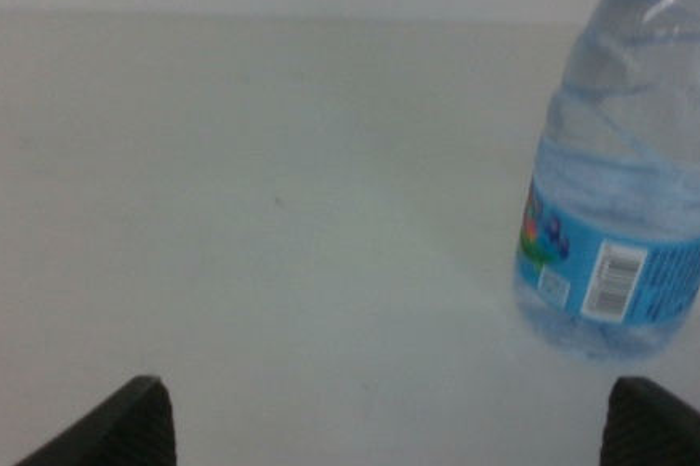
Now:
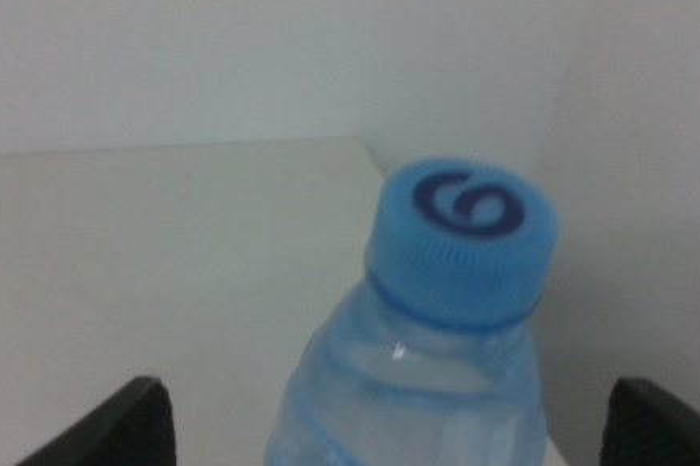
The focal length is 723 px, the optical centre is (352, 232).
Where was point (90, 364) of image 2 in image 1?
[415, 145]
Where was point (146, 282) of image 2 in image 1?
[457, 107]
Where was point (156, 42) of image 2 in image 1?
out of view
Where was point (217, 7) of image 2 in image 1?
out of view
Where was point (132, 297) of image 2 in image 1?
[446, 114]
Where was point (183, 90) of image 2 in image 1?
out of view
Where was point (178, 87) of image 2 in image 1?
out of view
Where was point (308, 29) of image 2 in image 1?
out of view
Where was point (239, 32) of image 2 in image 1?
out of view
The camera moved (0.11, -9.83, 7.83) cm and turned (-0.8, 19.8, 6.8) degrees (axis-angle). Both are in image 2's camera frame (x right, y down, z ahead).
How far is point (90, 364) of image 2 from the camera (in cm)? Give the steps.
Match in image 1: (415, 145)
Lens distortion: small
Corrected for the turn = (415, 145) rotated by (0.8, -19.8, -6.8) degrees = (149, 140)
Disparity in y = 140 - 364 = -224 px
Pixels from centre = 140 - 232 = -92 px
Depth = (focal length * move down - pixels from centre * move ahead) / disparity = (723 * (-9.83) - (-92) * 7.83) / (-224) = (-7107.09 - (-720.36)) / (-224) = -6386.73 / (-224) = 28.5 cm
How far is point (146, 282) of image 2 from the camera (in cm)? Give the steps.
Match in image 1: (457, 107)
Lens distortion: small
Corrected for the turn = (457, 107) rotated by (0.8, -19.8, -6.8) degrees = (188, 98)
Disparity in y = 98 - 282 = -184 px
Pixels from centre = 98 - 232 = -134 px
Depth = (focal length * move down - pixels from centre * move ahead) / disparity = (723 * (-9.83) - (-134) * 7.83) / (-184) = (-7107.09 - (-1049.22)) / (-184) = -6057.87 / (-184) = 32.9 cm
